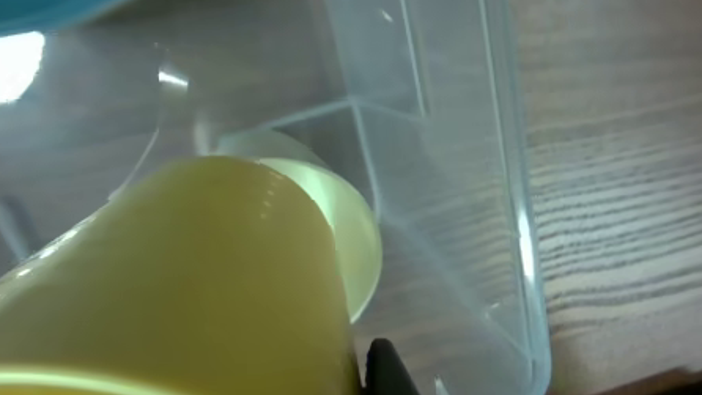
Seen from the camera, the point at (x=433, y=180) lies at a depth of 27.9 centimetres.
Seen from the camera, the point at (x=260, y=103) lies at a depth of 24.5 centimetres.
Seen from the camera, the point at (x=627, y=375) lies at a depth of 36.6 centimetres.
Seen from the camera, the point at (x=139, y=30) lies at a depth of 22.4 centimetres.
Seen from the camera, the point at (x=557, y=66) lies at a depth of 27.2 centimetres.
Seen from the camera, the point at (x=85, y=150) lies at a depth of 23.6 centimetres.
